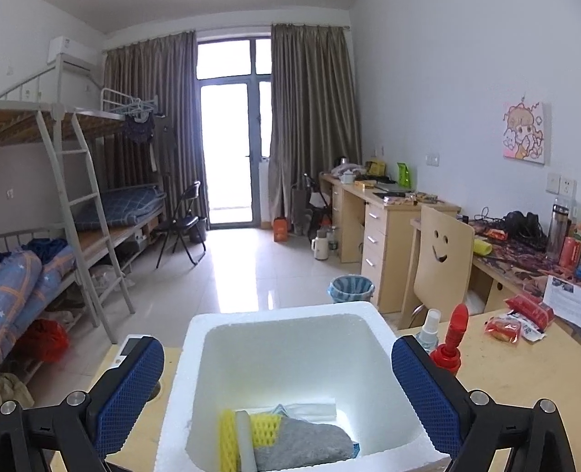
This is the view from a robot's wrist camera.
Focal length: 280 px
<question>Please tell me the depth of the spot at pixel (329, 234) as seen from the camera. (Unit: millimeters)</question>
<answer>Depth: 2718 millimeters.</answer>
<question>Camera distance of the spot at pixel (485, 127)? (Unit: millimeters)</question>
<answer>I'd estimate 1261 millimeters.</answer>
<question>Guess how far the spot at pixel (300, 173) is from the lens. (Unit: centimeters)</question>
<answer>342.9 centimeters, roughly.</answer>
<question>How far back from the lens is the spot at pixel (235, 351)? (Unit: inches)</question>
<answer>That's 9.3 inches.</answer>
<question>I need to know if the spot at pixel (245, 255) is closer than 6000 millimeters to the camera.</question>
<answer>yep</answer>
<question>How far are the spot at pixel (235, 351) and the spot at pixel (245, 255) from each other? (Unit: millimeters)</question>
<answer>About 2618 millimeters, straight-line.</answer>
